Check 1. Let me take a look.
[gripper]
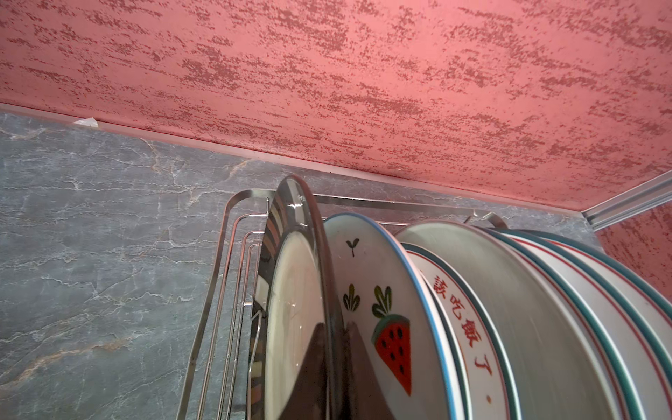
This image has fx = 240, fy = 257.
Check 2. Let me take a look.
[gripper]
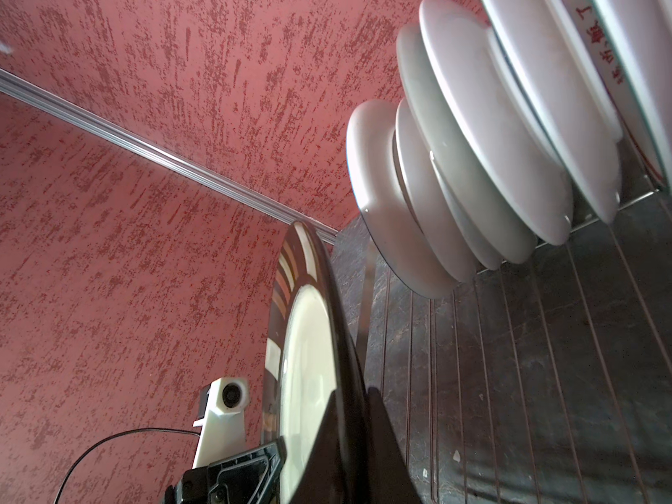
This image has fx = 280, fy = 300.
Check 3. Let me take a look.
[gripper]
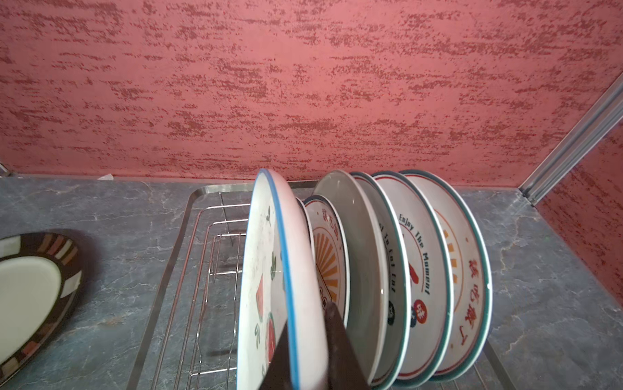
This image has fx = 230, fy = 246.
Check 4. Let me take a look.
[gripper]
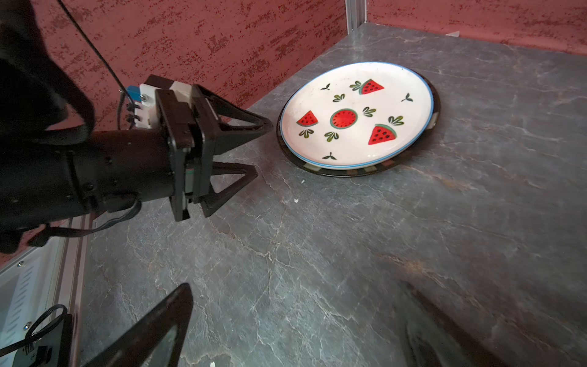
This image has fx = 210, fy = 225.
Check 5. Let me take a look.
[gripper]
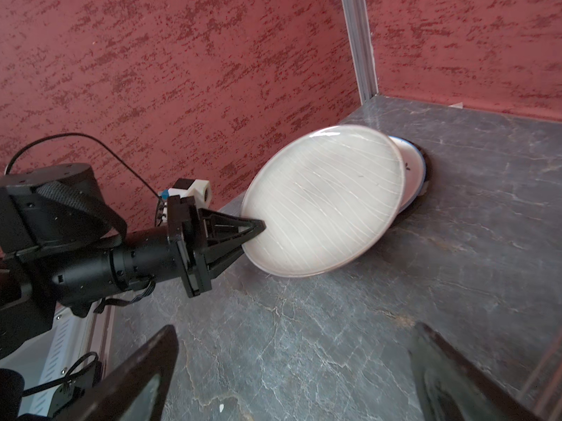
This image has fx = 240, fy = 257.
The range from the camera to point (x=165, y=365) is 0.091 metres.
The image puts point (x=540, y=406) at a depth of 0.169 metres.
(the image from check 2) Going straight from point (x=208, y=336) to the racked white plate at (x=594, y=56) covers 0.793 metres.
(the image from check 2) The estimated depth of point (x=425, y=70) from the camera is 0.164 metres.
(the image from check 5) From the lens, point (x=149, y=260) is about 0.241 metres away.
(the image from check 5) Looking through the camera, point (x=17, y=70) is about 0.358 metres away.
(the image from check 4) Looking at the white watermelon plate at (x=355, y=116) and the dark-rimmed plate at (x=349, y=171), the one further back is the white watermelon plate.
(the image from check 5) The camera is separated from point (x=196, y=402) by 0.279 metres.
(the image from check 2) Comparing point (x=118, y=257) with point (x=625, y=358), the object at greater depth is point (x=118, y=257).
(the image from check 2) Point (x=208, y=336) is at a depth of 0.725 metres.
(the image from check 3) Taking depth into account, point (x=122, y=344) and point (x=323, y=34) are 0.470 metres apart.
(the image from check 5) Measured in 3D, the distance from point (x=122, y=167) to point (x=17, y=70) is 0.178 metres.
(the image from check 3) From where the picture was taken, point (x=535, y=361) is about 0.312 metres away.
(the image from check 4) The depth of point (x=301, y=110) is 0.342 metres.
